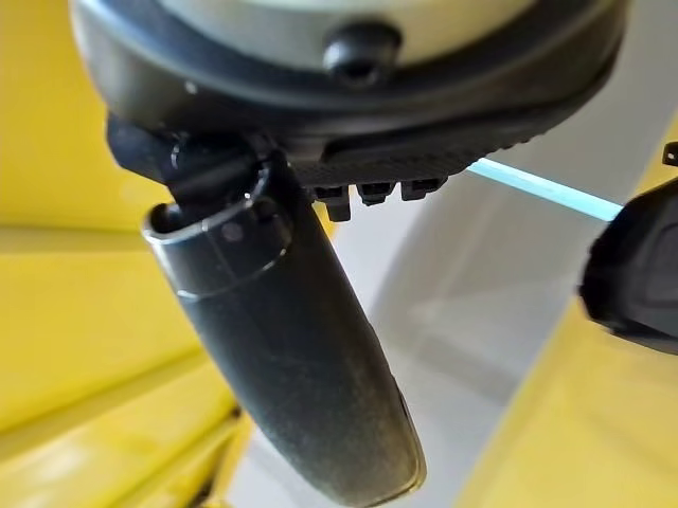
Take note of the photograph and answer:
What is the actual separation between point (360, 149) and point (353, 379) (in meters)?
0.05

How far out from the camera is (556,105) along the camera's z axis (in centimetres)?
5.5

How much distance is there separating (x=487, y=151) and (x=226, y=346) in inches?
2.58

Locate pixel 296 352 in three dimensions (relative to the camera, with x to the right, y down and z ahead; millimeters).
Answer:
(-8, 17, 63)

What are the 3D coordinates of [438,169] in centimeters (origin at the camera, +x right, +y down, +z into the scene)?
(2.3, -2.2, 7.3)

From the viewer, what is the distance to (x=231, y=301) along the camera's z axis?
0.06 metres

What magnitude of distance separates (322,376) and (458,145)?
2.08 inches

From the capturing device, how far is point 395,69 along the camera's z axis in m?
0.04

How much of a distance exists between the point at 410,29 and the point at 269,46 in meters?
0.02

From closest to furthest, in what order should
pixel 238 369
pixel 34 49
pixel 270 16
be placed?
pixel 270 16 < pixel 238 369 < pixel 34 49

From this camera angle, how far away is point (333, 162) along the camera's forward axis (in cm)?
6.2

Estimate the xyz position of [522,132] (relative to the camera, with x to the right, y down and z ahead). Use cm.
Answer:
(3.4, -2.4, 5.8)

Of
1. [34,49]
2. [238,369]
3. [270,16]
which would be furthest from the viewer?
[34,49]

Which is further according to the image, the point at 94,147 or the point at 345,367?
the point at 94,147

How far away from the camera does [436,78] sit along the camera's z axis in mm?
47

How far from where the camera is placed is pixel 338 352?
6.5 cm

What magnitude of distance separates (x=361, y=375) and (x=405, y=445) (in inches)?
1.06

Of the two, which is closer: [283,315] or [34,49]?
[283,315]

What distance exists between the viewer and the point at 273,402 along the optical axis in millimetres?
67

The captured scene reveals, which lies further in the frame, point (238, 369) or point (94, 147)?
point (94, 147)

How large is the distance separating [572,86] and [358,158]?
1.46 inches

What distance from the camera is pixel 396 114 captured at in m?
0.05

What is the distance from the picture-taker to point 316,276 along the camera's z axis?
2.42 inches
